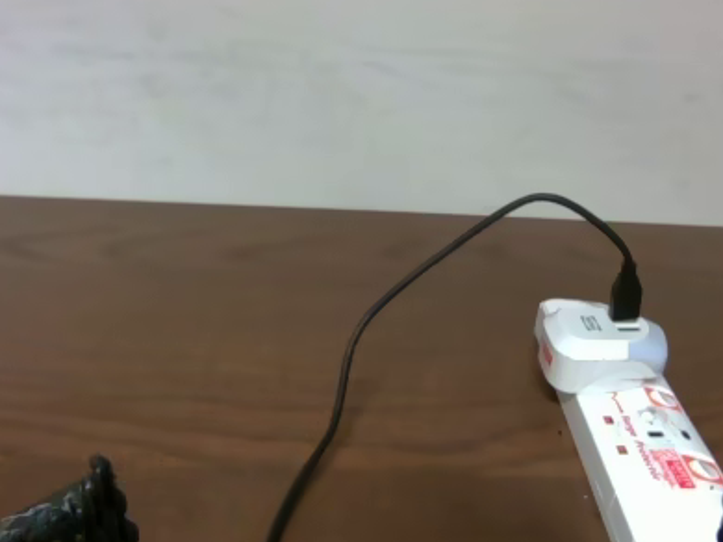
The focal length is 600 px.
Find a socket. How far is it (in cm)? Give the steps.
Location: (657, 468)
Opposite edges: (596, 498), (711, 455)
Span in the image = √((711 − 596)² + (498 − 455)²) = 123 px
Physical span ≈ 6.1 cm
Depth = focal length × physical span ÷ span in the image = 600 × 6.1 ÷ 123 = 29.8 cm
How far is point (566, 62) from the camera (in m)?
0.546
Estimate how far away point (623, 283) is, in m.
0.368
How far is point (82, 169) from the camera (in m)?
0.579
